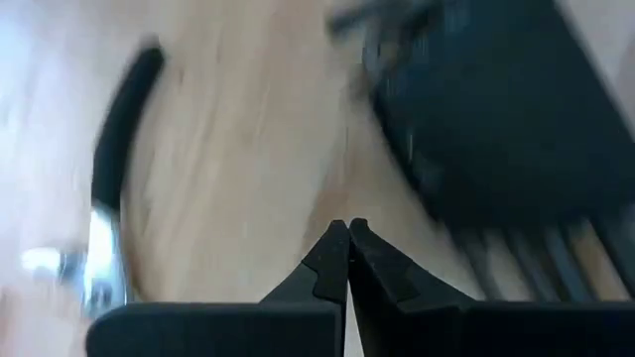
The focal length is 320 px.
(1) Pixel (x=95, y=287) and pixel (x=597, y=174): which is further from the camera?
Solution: Pixel (x=95, y=287)
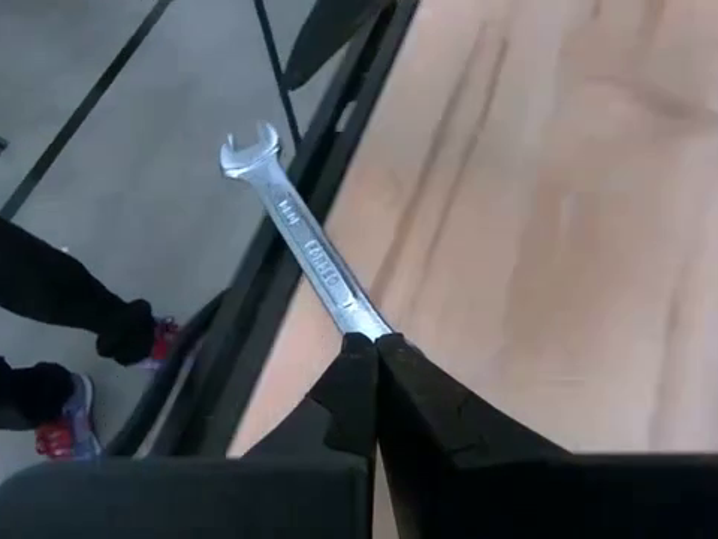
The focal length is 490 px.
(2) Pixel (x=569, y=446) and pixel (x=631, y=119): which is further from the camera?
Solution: Pixel (x=631, y=119)
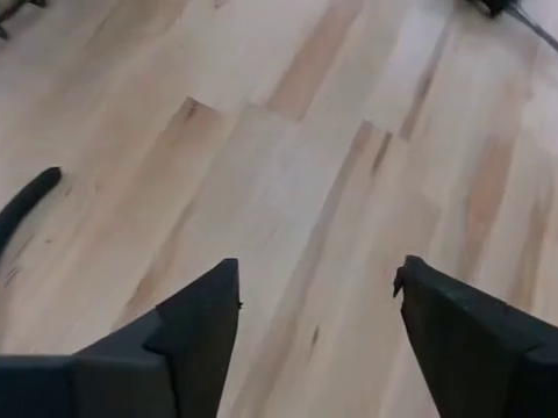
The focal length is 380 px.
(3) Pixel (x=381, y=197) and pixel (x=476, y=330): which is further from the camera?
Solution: Pixel (x=381, y=197)
